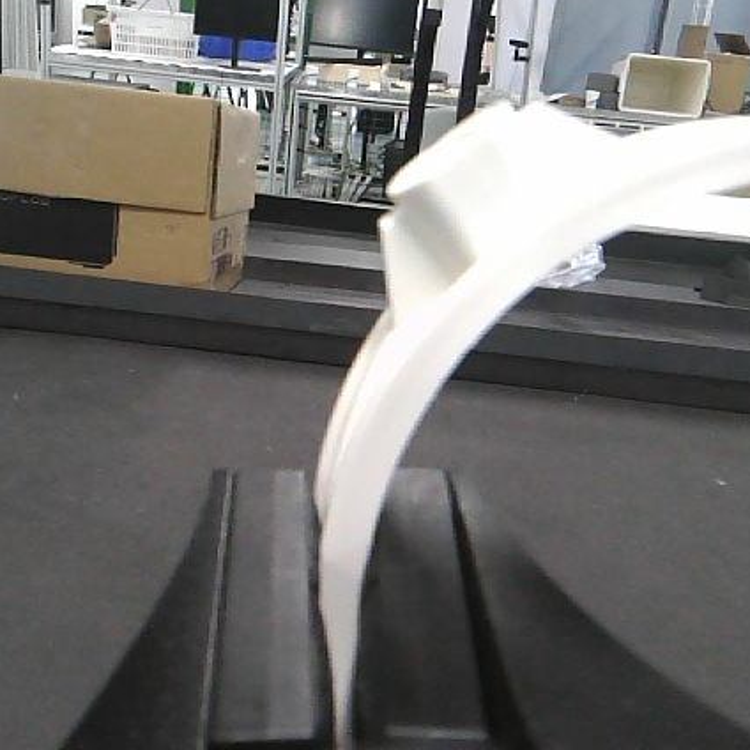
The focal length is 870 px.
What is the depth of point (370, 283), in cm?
122.8
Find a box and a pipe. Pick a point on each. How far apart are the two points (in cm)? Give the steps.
Box: pixel (20, 168), depth: about 99.5 cm
Pipe: pixel (471, 229), depth: about 9.8 cm
Difference in the image plane: about 39.8 cm
Depth difference = 99.5 - 9.8 = 89.7 cm
Straight-line distance = sqrt(difference in the image plane^2 + depth difference^2) = sqrt(39.8^2 + 89.7^2) = 98.1 cm
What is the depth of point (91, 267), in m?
1.021
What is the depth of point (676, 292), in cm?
168.1
